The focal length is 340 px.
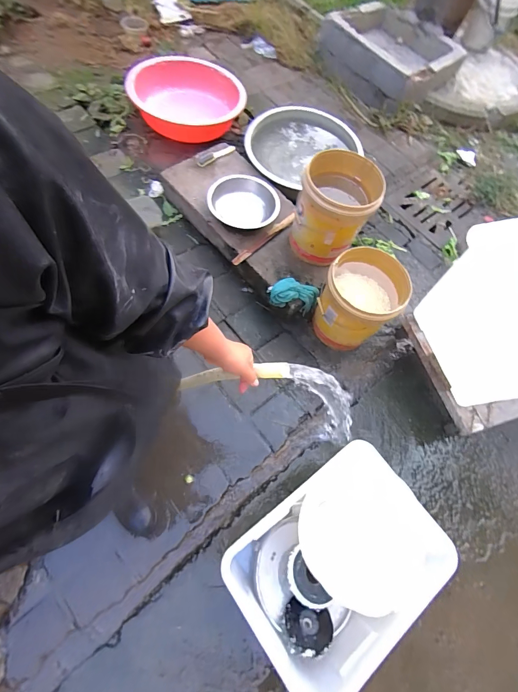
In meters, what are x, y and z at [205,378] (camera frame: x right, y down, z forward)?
(-0.116, 0.068, 0.744)

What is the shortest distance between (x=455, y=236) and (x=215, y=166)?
121.0cm

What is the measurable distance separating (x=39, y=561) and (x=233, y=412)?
28.60 inches

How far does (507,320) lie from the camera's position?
1.10m

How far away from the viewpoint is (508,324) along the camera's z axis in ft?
3.61

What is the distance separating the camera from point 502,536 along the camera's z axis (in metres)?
1.15

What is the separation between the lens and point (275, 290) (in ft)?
4.21

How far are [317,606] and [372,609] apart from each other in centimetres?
15.0

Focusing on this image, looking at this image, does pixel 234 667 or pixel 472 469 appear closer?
pixel 234 667

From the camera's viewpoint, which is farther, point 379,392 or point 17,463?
point 379,392

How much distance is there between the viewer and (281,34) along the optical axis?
2025mm

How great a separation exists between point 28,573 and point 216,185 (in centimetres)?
146.9

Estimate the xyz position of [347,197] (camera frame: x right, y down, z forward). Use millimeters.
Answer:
(346, -579, 1313)

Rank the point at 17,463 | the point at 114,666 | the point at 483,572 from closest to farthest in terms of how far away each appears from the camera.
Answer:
the point at 17,463 → the point at 114,666 → the point at 483,572

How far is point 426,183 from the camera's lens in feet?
6.00

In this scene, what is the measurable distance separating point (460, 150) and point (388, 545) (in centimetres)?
212.6

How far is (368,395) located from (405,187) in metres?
1.17

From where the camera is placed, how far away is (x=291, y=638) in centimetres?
90.5

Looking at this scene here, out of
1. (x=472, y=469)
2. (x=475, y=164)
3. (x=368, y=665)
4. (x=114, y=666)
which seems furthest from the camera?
(x=475, y=164)

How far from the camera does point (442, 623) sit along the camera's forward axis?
1042 mm

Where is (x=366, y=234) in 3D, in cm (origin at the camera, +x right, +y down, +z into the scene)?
(52.5, -54.4, 165.0)

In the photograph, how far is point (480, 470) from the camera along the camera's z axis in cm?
123.9

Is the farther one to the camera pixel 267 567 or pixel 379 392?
pixel 379 392
